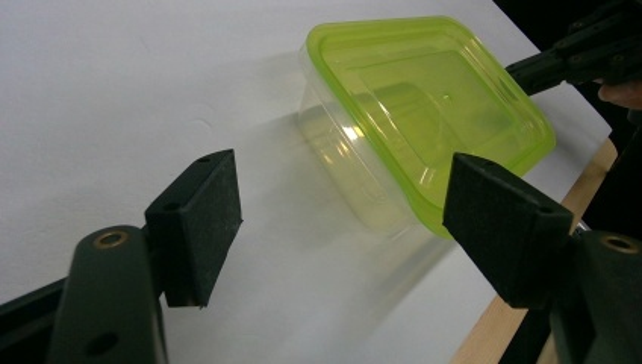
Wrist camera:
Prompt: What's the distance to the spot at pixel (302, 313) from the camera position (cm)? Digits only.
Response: 13.7

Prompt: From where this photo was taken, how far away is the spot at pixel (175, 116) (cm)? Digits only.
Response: 15.6

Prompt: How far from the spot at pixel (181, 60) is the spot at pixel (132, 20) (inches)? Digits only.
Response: 1.3

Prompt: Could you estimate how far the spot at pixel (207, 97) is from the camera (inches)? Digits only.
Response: 6.7

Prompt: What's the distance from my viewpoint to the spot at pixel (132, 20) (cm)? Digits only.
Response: 17.2

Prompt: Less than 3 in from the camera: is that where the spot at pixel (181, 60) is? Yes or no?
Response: No.

